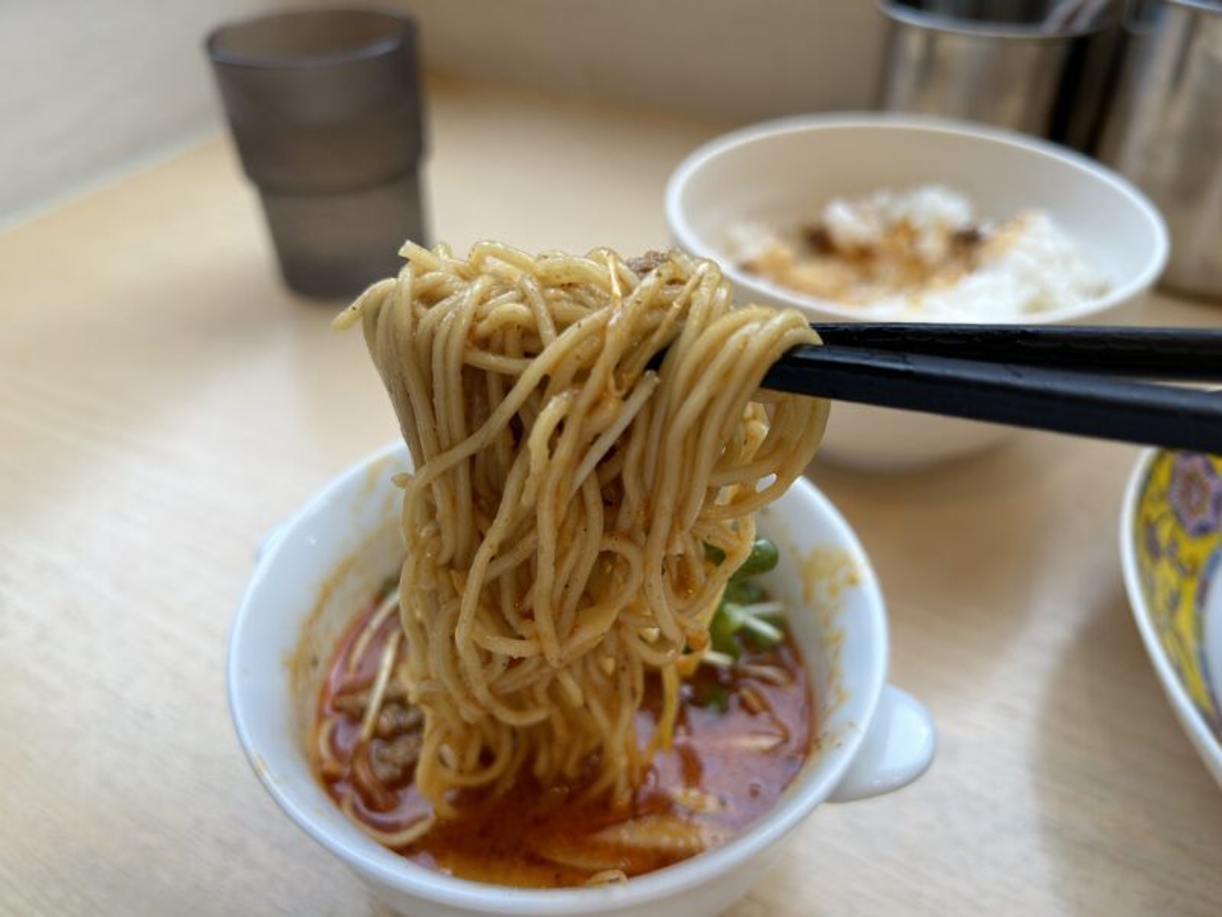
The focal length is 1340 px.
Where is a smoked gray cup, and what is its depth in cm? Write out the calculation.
Location: (327, 138)
Edge pixels: (303, 12), (358, 291)
Span in the image = sqrt((358 - 303)^2 + (291 - 12)^2) = 284 px
True span: about 8.5 cm
Distance = focal length * true span / span in the image = 1340 * 8.5 / 284 = 40.1 cm
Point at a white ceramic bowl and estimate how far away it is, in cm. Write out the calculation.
Location: (905, 161)
Edge pixels: (666, 202), (1166, 257)
Span in the image = sqrt((1166 - 666)^2 + (257 - 202)^2) = 503 px
True span: about 14.3 cm
Distance = focal length * true span / span in the image = 1340 * 14.3 / 503 = 38.1 cm
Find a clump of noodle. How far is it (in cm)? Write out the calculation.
Location: (572, 495)
Edge pixels: (503, 789), (613, 252)
Span in the image = sqrt((613 - 503)^2 + (789 - 252)^2) = 548 px
True span: about 9.2 cm
Distance = focal length * true span / span in the image = 1340 * 9.2 / 548 = 22.5 cm
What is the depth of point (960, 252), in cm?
37.7
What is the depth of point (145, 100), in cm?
50.7
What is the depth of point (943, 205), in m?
0.39
